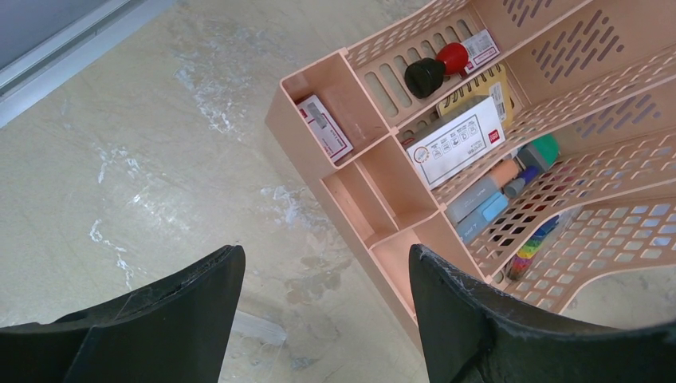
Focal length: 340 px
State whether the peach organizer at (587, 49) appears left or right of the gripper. right
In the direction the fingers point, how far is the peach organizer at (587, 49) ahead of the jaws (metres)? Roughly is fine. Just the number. 0.28
